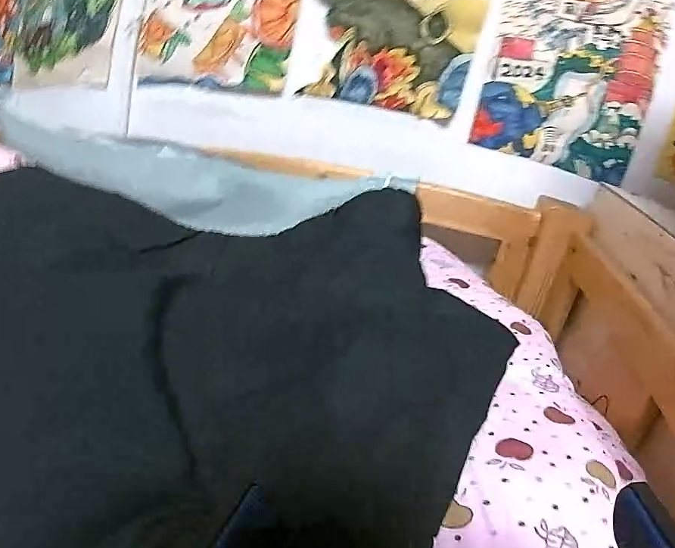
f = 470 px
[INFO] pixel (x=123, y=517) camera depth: 5 inches
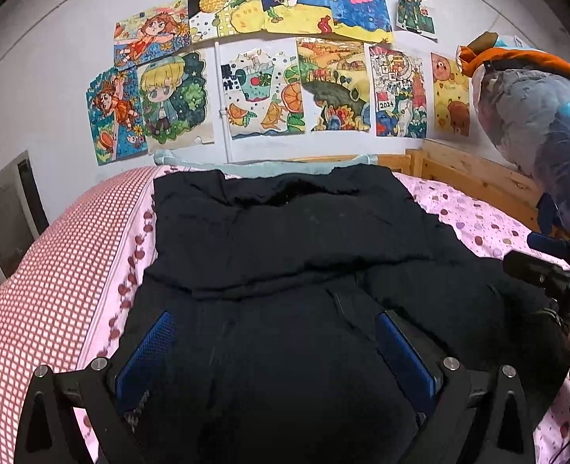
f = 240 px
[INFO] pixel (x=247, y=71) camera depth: 27 inches
